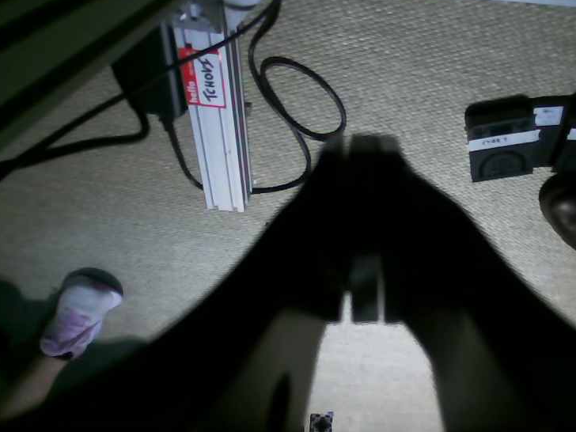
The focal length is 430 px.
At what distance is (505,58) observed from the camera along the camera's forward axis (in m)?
0.640

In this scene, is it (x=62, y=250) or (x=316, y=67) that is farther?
(x=62, y=250)

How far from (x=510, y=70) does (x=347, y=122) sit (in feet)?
0.946

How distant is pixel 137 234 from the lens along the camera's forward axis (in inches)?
42.24

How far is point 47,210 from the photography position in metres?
1.072

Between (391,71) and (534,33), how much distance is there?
23.2cm

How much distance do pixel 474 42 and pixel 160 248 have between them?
0.817 m

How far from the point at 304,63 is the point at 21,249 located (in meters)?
0.854

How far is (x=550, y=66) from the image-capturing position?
0.633 m

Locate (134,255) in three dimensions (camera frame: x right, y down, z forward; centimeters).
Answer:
(-35.0, 9.1, 111.8)

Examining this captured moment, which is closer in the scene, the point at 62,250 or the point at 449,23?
the point at 449,23

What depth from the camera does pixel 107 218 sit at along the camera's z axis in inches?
41.69

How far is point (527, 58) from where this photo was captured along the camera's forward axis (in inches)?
24.94

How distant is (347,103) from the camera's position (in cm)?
73.7

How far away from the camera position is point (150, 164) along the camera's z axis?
3.082 ft

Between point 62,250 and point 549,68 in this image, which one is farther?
point 62,250

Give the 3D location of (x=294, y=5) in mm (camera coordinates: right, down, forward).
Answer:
(12, -318, 654)

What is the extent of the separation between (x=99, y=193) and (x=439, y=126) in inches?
28.48

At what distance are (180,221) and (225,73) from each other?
515 mm

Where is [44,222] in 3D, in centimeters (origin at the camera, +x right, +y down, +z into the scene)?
(-53.1, 1.3, 109.9)

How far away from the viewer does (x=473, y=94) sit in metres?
0.686
